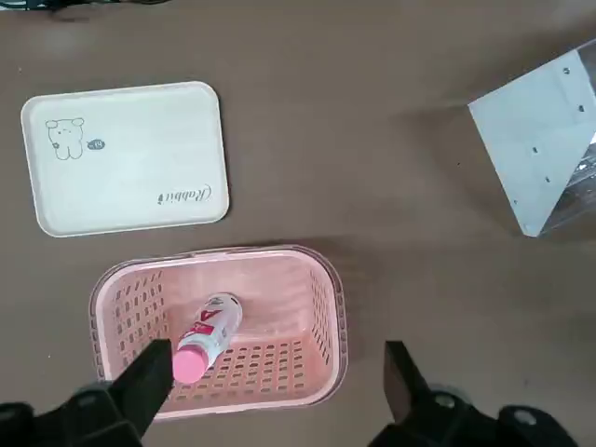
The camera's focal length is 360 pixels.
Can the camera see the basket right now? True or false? true
